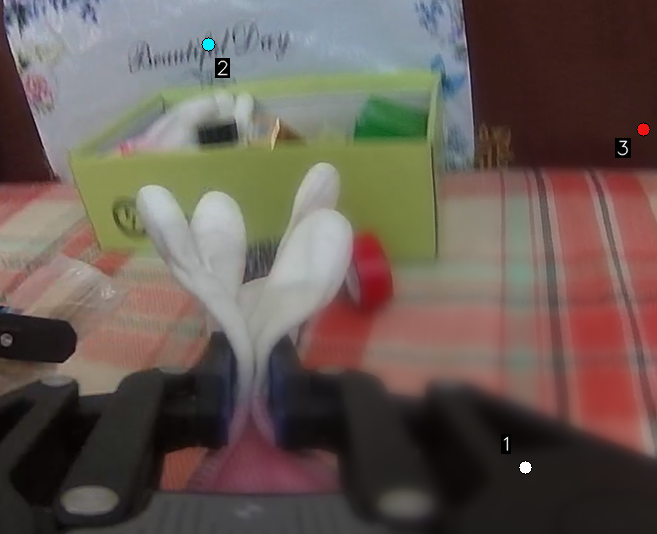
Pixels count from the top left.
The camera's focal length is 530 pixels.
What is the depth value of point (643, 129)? 41.5 centimeters or so.
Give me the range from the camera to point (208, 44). Estimated at 46.0 centimeters.
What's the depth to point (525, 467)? 6.6 centimeters from the camera.
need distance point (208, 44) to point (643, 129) roughly 41.0 centimeters
